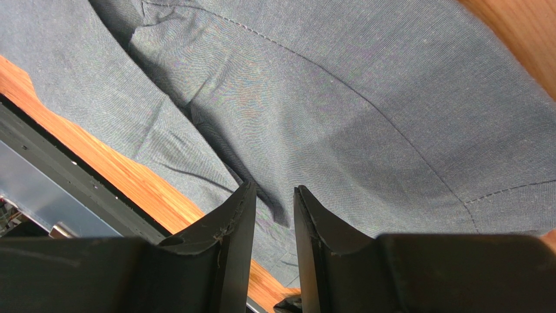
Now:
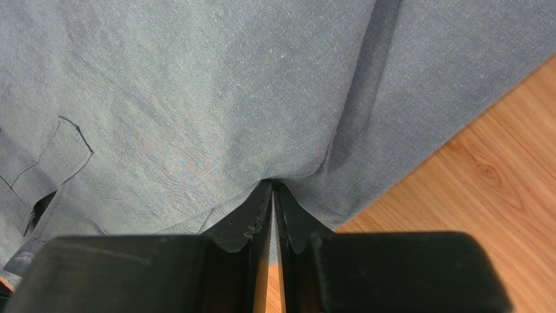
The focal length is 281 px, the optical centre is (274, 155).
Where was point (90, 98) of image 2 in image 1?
out of view
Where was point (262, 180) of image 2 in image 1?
moved
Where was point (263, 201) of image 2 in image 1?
on the gripper
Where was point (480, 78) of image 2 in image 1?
out of view
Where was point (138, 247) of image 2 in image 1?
on the gripper
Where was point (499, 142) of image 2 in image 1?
out of view
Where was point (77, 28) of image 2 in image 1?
out of view
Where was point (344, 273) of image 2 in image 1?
on the gripper
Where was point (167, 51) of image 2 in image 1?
out of view
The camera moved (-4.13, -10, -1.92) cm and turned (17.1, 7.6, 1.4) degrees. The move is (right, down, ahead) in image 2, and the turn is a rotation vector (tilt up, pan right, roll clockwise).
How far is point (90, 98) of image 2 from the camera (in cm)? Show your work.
Match in image 1: out of view, so can't triangulate
Depth ≈ 16.3 cm
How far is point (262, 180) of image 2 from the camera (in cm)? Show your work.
Match in image 1: it moved, so can't triangulate
Depth ≈ 14.3 cm
